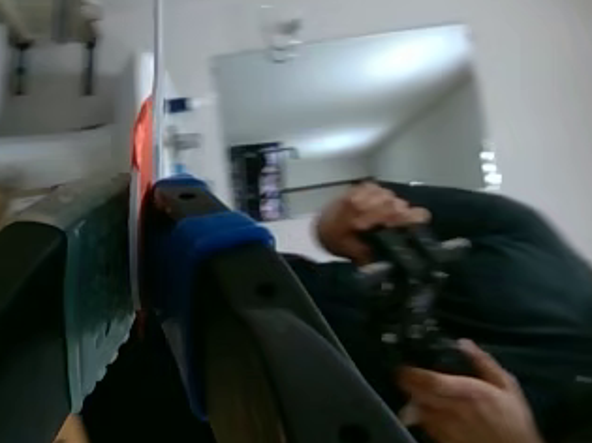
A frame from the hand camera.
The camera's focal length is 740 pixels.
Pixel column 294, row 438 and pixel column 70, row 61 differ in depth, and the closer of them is pixel column 294, row 438.
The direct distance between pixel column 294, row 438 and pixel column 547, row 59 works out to 8 ft.
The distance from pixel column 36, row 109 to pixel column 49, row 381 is 8 ft.
